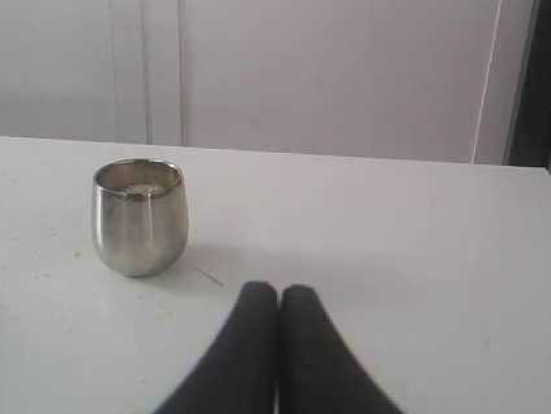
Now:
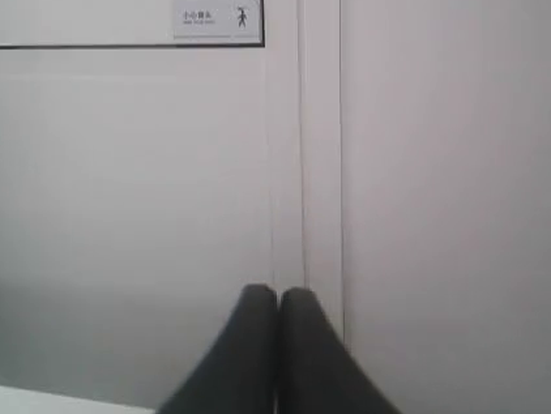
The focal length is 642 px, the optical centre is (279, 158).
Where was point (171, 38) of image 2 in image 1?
out of view
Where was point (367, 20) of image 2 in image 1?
out of view
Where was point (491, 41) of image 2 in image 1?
out of view
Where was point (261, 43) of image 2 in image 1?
out of view
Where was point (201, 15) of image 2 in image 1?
out of view
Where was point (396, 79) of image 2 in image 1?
out of view
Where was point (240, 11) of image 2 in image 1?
out of view
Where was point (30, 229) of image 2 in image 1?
out of view
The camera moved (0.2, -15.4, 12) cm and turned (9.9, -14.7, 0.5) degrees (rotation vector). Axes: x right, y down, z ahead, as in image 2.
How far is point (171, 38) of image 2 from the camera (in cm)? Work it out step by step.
Match in image 1: out of view, so can't triangulate
Depth by eye: about 106.8 cm
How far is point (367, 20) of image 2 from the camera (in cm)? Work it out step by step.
Match in image 1: out of view, so can't triangulate
Depth by eye: about 95.8 cm
